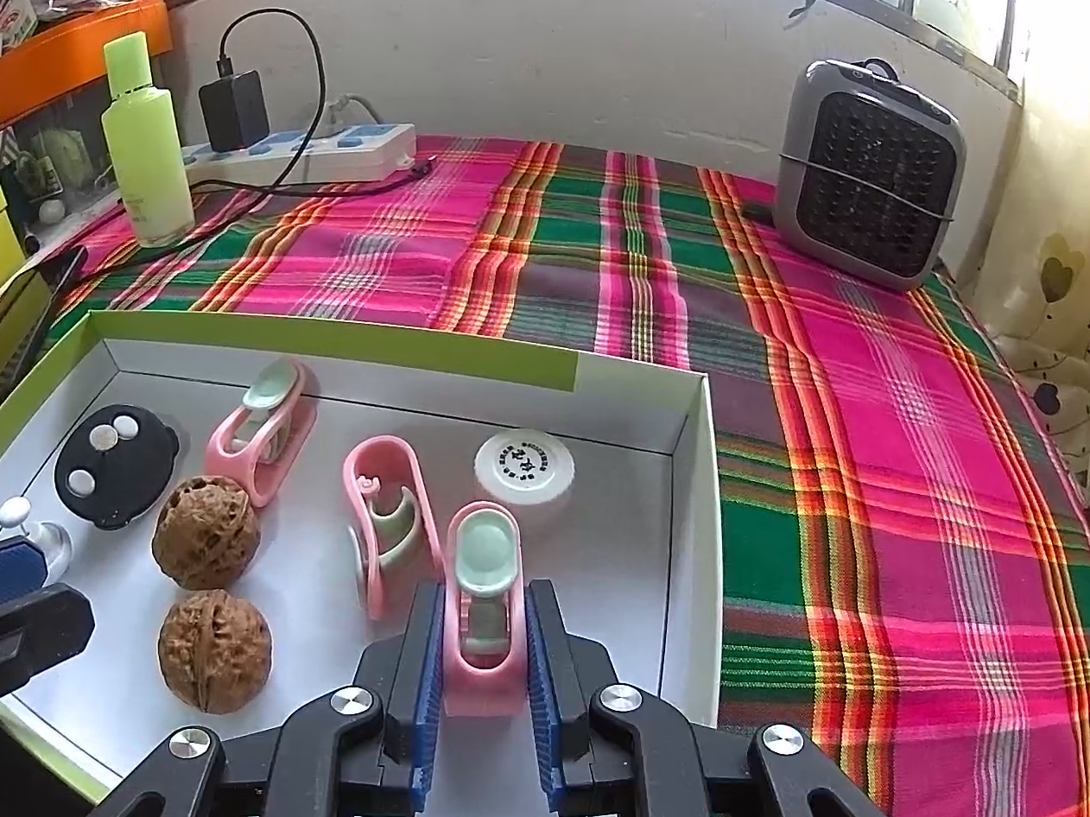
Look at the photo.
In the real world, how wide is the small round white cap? 1.1 in
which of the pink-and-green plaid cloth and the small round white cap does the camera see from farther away the pink-and-green plaid cloth
